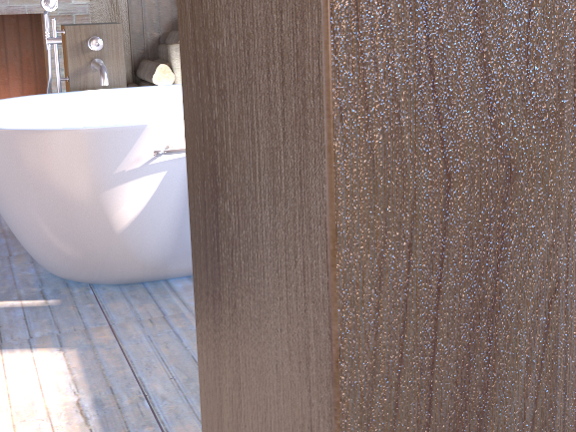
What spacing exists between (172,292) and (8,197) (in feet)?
2.25

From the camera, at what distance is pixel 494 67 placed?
367 millimetres

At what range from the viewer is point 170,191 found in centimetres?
322

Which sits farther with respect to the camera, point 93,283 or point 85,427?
point 93,283

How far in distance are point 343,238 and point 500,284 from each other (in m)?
0.08

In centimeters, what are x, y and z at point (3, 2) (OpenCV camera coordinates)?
(-167, -125, 518)

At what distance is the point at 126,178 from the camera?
315cm

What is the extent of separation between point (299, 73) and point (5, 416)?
228cm

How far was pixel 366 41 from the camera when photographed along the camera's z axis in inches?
13.6

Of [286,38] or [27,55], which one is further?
[27,55]

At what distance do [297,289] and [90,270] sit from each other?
3.04 meters

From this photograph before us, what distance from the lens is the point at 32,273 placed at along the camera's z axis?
3.62 metres

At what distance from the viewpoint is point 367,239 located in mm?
365

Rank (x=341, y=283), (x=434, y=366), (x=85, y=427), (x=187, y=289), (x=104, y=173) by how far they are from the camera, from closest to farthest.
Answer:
(x=341, y=283) < (x=434, y=366) < (x=85, y=427) < (x=104, y=173) < (x=187, y=289)

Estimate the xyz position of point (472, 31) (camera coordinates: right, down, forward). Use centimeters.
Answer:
(8, -8, 36)

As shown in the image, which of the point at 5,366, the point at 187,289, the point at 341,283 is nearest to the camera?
the point at 341,283

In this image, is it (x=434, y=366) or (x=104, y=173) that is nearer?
(x=434, y=366)

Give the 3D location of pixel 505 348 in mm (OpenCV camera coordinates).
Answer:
(98, 60, 402)

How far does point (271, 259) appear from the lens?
439 mm

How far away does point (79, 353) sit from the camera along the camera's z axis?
282 cm

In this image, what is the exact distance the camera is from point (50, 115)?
403 centimetres

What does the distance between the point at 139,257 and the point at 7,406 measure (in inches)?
36.9

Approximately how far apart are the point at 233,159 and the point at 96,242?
2.86m
